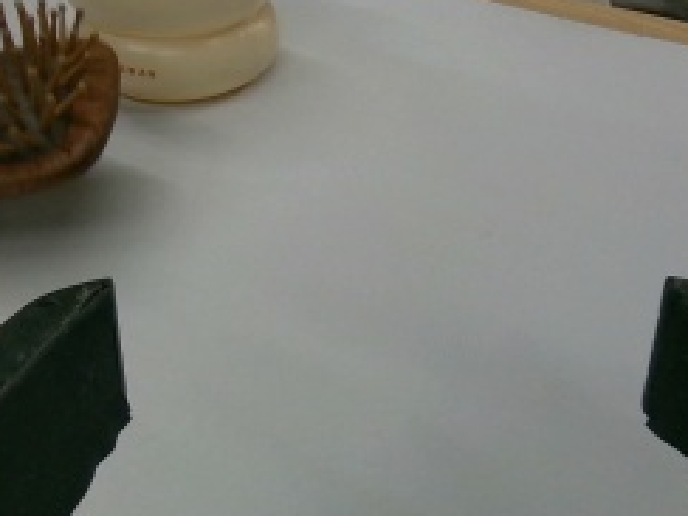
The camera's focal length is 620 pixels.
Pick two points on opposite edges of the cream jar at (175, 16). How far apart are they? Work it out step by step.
True size ≈ 8.9 cm
Opposite edges: (86, 16), (274, 16)
Apparent size = 274 - 86 = 188 px
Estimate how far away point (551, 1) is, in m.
0.455
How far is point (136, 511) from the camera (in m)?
0.155
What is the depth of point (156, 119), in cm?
29.1
